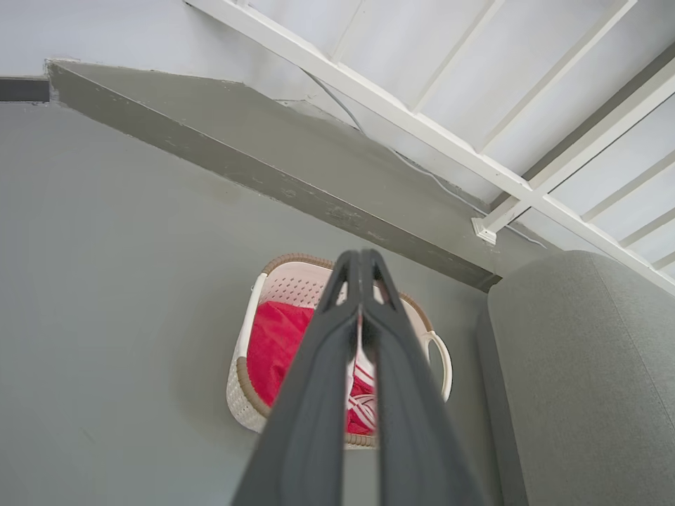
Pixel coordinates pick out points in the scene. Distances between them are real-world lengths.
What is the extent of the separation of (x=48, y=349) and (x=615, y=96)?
1303 millimetres

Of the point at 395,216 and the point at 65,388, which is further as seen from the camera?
the point at 395,216

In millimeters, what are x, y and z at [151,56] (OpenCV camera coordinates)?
(-350, -370, 624)

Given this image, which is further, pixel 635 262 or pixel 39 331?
pixel 635 262

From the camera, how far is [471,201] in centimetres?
104.1

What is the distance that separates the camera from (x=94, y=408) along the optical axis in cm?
38.8

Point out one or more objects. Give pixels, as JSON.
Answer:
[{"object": "basket", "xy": [254, 351]}]

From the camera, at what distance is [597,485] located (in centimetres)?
40.2

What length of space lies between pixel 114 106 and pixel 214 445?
1.886 feet

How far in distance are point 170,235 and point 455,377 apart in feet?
1.93

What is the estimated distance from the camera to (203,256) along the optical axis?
56.4 centimetres

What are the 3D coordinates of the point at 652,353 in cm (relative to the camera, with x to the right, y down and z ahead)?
(43.7, 14.0, 44.9)

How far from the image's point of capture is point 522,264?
96.7 centimetres

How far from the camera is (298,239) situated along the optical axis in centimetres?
69.1

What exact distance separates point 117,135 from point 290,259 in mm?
430

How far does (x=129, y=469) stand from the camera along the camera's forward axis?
37.3 centimetres

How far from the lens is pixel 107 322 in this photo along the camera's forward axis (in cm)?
44.3

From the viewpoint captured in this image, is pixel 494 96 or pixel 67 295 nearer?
pixel 67 295
